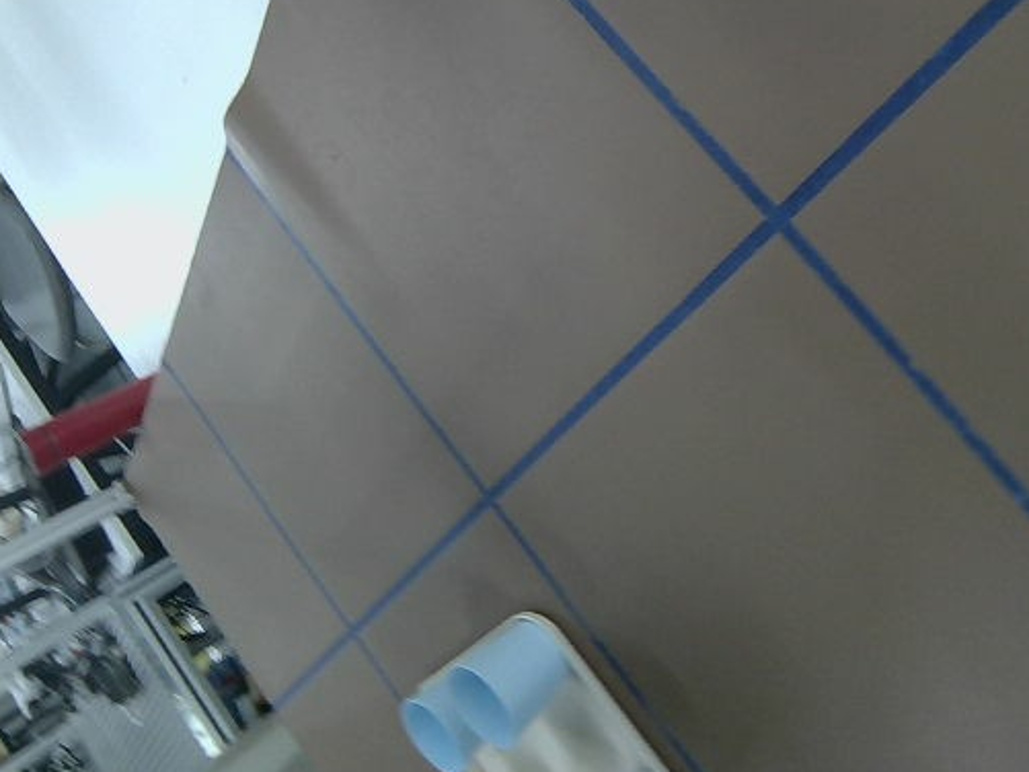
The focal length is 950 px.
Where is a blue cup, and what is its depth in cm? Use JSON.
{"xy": [510, 674], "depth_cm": 75.0}
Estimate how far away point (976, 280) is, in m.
0.451
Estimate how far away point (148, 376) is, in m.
1.416
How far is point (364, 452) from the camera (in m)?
0.909
